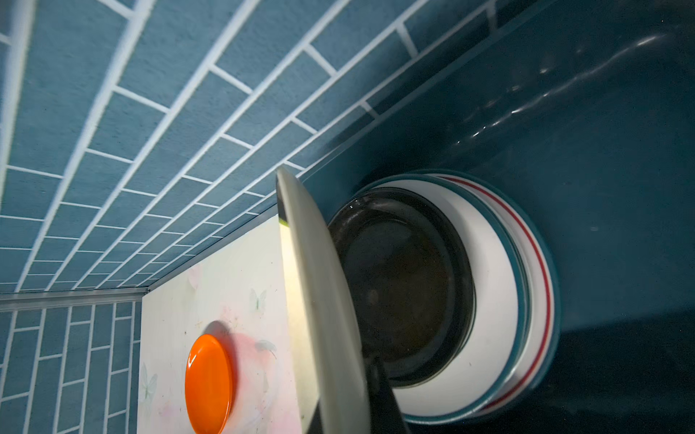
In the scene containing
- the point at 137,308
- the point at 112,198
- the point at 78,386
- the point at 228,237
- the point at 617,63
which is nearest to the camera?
the point at 617,63

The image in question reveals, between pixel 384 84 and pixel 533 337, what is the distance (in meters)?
0.23

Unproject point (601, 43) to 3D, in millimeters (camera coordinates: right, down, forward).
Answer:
(165, -115, 163)

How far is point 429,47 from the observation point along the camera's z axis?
0.21m

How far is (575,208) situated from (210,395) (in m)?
0.55

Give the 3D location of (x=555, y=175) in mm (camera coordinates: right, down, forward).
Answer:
(159, -38, 191)

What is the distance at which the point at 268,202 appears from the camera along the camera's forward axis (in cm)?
41.5

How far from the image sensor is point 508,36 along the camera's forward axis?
15.8 centimetres

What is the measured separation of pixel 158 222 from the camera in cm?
39.3

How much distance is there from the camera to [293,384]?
32.1 cm

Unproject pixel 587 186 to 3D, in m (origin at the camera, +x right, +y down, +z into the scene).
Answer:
(0.173, -0.029, 0.180)

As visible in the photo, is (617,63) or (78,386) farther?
(78,386)

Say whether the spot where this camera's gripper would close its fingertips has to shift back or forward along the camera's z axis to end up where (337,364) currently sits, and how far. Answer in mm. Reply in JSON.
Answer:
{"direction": "back", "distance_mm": 26}

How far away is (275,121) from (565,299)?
0.29 m

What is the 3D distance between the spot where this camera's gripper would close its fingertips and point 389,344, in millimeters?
112

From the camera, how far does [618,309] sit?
163 mm

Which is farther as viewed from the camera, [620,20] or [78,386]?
[78,386]

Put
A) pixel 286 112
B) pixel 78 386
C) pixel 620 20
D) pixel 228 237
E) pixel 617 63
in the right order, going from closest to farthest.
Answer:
pixel 620 20 → pixel 617 63 → pixel 286 112 → pixel 228 237 → pixel 78 386

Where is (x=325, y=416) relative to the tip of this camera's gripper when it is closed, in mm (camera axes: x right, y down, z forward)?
(-6, -8, -35)

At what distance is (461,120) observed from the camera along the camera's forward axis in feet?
0.69

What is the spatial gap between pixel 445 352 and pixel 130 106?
0.31m

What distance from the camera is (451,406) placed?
0.17 meters

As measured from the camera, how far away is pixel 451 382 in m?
0.18

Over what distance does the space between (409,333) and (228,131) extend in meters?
0.25

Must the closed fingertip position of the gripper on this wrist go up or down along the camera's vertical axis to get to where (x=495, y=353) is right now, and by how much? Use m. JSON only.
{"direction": "down", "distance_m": 0.027}

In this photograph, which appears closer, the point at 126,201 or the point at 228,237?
the point at 126,201

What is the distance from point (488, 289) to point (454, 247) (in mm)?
36
